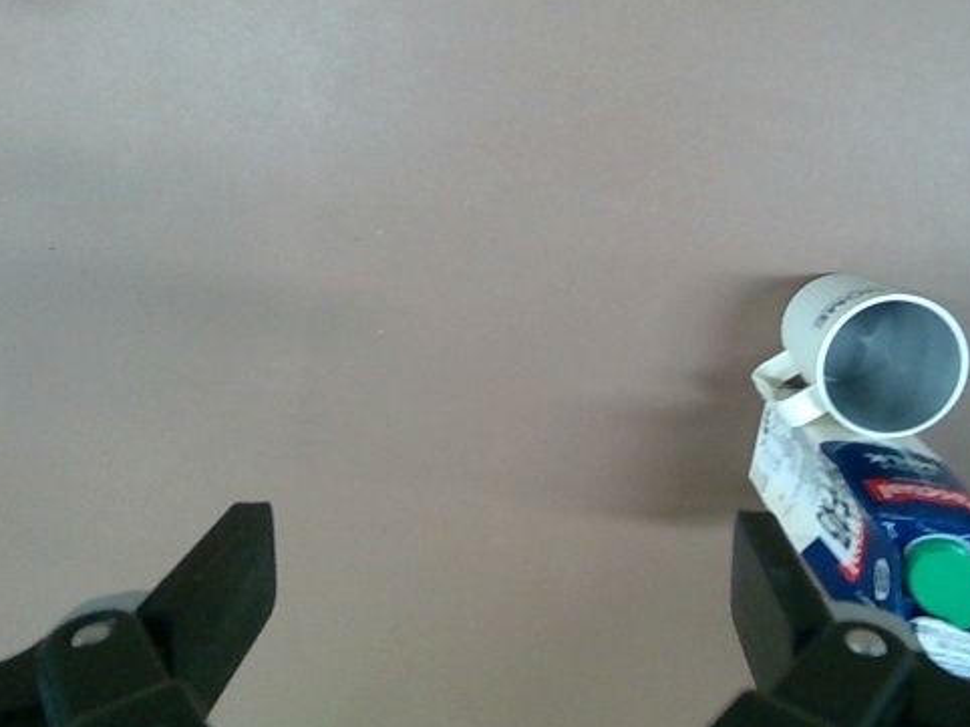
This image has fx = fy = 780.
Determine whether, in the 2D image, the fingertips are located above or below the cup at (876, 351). below
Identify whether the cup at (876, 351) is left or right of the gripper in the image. right
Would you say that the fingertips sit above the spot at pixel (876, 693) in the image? yes
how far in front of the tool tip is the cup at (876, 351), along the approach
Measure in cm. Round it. 35 cm
